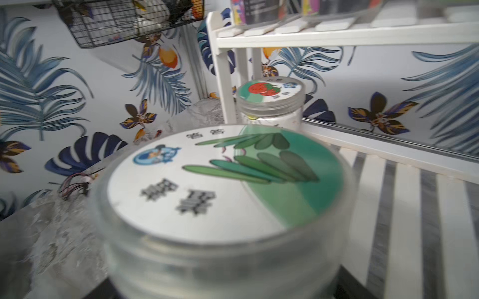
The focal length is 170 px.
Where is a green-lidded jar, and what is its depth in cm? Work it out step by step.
Pixel: (270, 98)
Opposite edges: (236, 96), (302, 105)
Span in pixels = sqrt((302 - 236)^2 + (105 - 96)^2) = 67 px
Physical span ≈ 7.7 cm
Distance = focal length * physical span / span in pixels = 170 * 7.7 / 67 = 19.5 cm
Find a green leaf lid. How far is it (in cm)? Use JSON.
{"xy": [222, 185], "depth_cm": 7.0}
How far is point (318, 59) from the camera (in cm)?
46.7
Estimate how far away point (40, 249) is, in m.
0.327
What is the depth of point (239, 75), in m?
0.236
